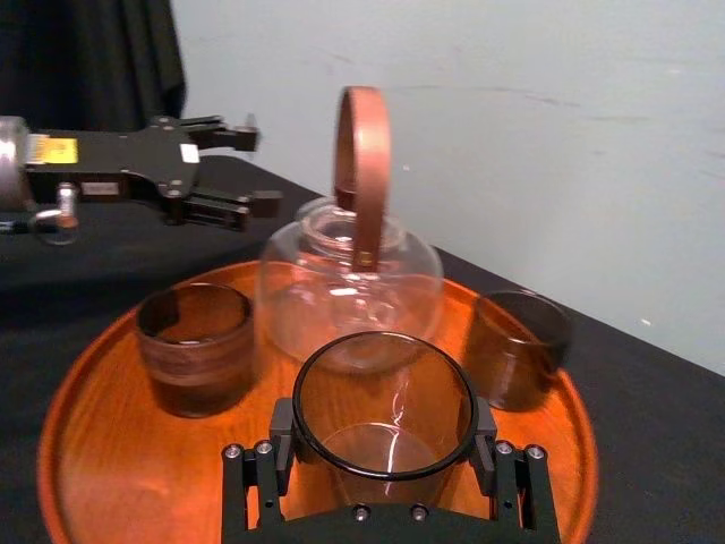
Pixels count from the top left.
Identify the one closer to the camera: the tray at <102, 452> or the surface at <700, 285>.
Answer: the tray at <102, 452>
